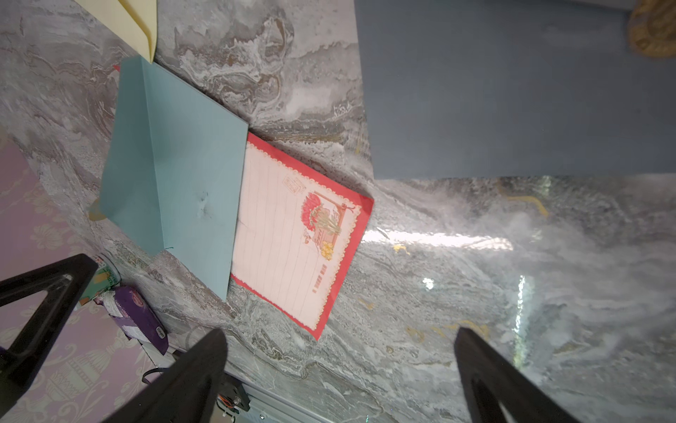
[request] how far forward must the claw go to be level with the envelope at x=174, y=162
[centimeters] Number only.
[reply] 16.2
[request] If I want the fingers aimed exactly at the envelope at x=174, y=162, how do I shift them without going forward in centimeters? Number only. Use signs: + is left and up.
[reply] [16.2, 2.1]
